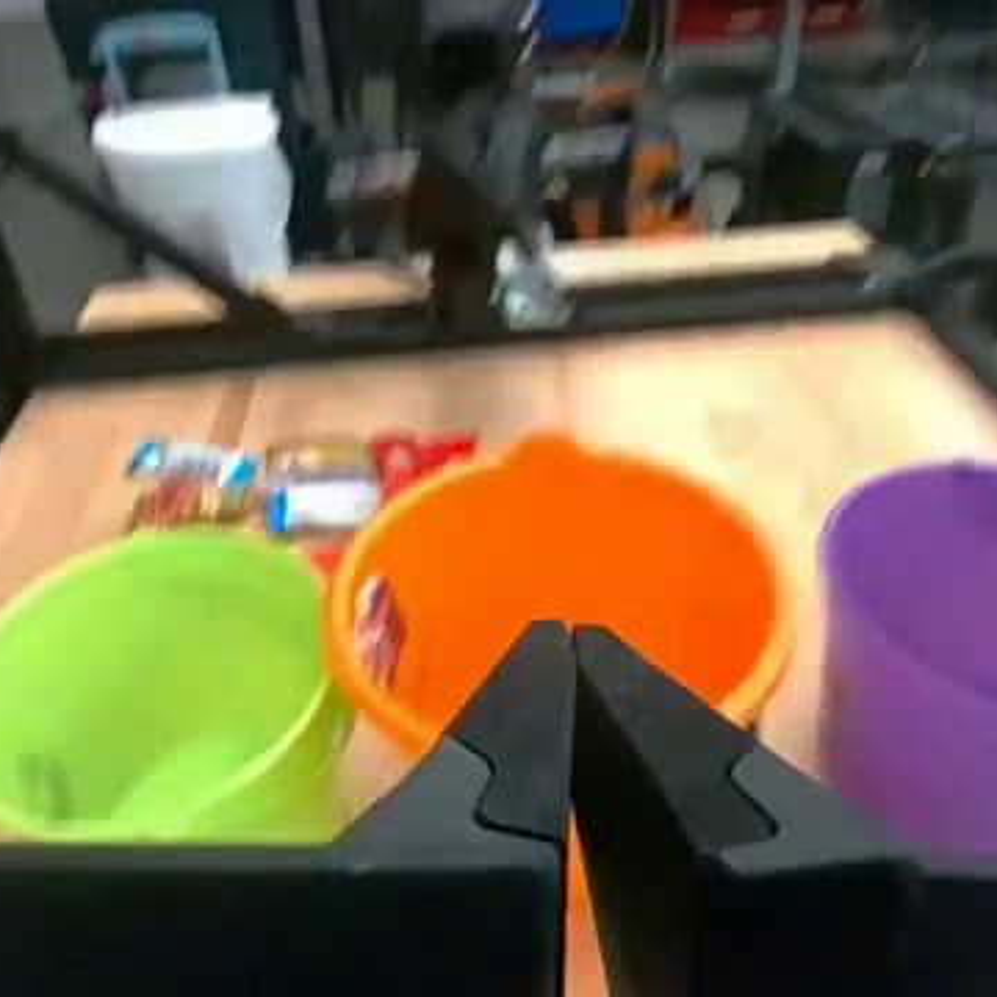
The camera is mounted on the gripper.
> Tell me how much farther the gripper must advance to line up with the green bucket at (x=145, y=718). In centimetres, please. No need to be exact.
Close to 26 centimetres.
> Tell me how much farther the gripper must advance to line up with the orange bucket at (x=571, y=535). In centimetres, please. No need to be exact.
Close to 27 centimetres.
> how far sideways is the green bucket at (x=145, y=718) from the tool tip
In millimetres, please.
Best guess: 170 millimetres to the left.
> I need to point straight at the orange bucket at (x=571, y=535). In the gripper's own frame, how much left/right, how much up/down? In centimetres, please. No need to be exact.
Move the gripper 3 centimetres to the right and 10 centimetres down.
